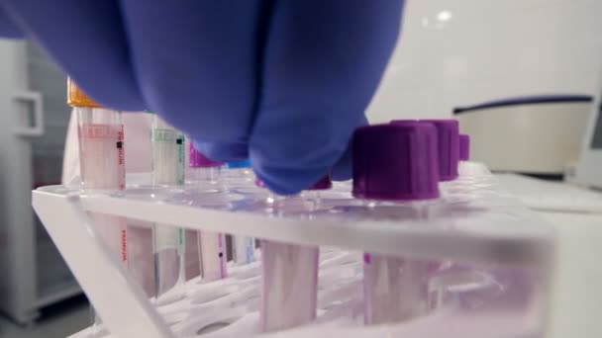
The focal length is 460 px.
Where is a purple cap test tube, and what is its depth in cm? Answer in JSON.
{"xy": [404, 188], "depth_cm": 9.7}
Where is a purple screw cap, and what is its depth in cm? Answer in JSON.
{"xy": [396, 161], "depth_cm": 9.7}
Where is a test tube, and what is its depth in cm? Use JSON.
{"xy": [101, 164], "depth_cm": 15.1}
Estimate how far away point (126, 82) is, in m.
0.094
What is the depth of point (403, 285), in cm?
10.7
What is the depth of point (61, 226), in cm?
12.6
